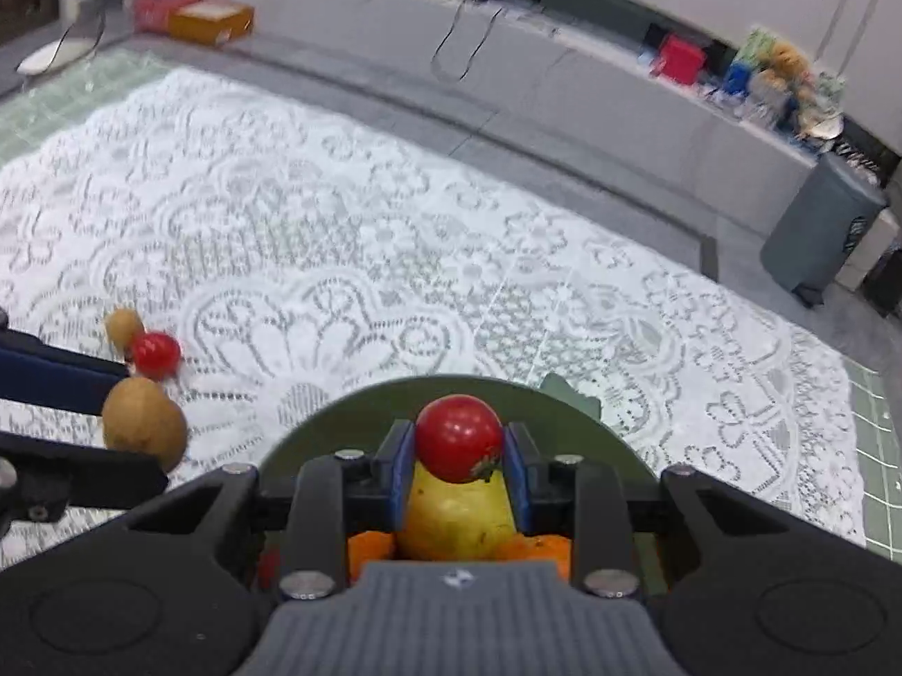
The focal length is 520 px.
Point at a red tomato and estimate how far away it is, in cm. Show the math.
Location: (458, 431)
Edges: (458, 394), (458, 483)
Span in pixels = 483 − 394 = 89 px
Actual span ≈ 2.6 cm
Depth = focal length × actual span ÷ span in pixels = 520 × 2.6 ÷ 89 = 15.2 cm
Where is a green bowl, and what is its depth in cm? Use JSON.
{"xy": [355, 422], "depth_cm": 22.5}
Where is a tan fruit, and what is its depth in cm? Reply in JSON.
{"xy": [143, 419], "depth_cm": 11.1}
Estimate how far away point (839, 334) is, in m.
1.276
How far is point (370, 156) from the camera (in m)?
0.506
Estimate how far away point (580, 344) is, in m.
0.390
